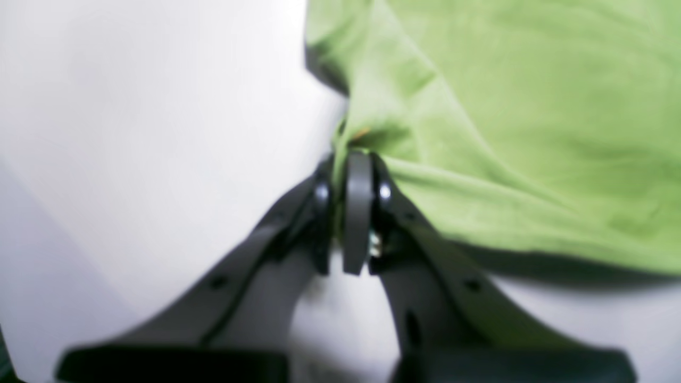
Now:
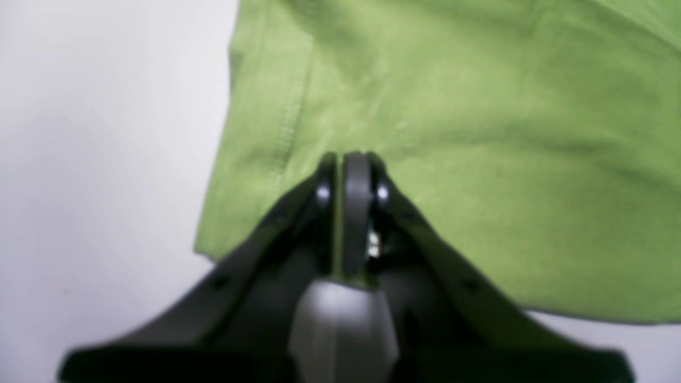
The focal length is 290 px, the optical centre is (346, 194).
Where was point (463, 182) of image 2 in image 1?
[471, 54]
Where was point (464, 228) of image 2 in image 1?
[465, 87]
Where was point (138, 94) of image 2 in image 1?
out of view
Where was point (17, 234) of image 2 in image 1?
[136, 50]
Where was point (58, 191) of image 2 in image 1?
[172, 20]
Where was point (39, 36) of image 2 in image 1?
out of view
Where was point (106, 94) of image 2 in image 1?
out of view
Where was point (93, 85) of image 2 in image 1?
out of view
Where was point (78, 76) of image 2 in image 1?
out of view
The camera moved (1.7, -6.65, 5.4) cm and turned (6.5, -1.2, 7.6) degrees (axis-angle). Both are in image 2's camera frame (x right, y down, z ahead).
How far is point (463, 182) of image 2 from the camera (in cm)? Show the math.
Same point in image 1: (471, 54)
Lens distortion: small
Corrected for the turn = (471, 54) rotated by (-6.5, 1.2, -7.6) degrees = (455, 77)
Parallax in y = 77 - 182 = -105 px
Pixels from centre = 77 - 194 = -117 px
Depth = (focal length * move down - pixels from centre * move ahead) / parallax = (290 * (-6.65) - (-117) * 5.4) / (-105) = (-1928.5 - (-631.8)) / (-105) = -1296.7 / (-105) = 12.3 cm
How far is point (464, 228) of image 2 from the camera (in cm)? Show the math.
Same point in image 1: (465, 87)
Lens distortion: small
Corrected for the turn = (465, 87) rotated by (-6.5, 1.2, -7.6) degrees = (455, 108)
Parallax in y = 108 - 228 = -120 px
Pixels from centre = 108 - 194 = -86 px
Depth = (focal length * move down - pixels from centre * move ahead) / parallax = (290 * (-6.65) - (-86) * 5.4) / (-120) = (-1928.5 - (-464.4)) / (-120) = -1464.1 / (-120) = 12.2 cm
